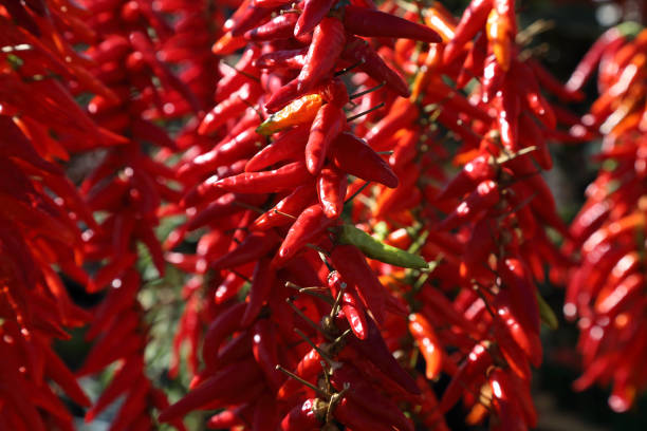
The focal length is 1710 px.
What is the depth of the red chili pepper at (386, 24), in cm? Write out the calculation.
Opposite edges: (343, 19), (441, 39)
True size ≈ 7.1 cm
Size in pixels = √((441 - 343)² + (39 - 19)²) = 100 px
Distance = focal length × true size / size in pixels = 1710 × 7.1 / 100 = 121.4 cm
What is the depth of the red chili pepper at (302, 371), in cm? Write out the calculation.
Opposite edges: (318, 352), (279, 399)
True size ≈ 4.4 cm
Size in pixels = √((318 - 279)² + (399 - 352)²) = 61 px
Distance = focal length × true size / size in pixels = 1710 × 4.4 / 61 = 123.3 cm
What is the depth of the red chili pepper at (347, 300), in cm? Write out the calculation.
Opposite edges: (332, 271), (367, 336)
True size ≈ 5.1 cm
Size in pixels = √((367 - 332)² + (336 - 271)²) = 74 px
Distance = focal length × true size / size in pixels = 1710 × 5.1 / 74 = 117.9 cm
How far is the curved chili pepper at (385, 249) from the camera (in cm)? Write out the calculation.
Opposite edges: (336, 229), (424, 269)
True size ≈ 6.8 cm
Size in pixels = √((424 - 336)² + (269 - 229)²) = 97 px
Distance = focal length × true size / size in pixels = 1710 × 6.8 / 97 = 119.9 cm
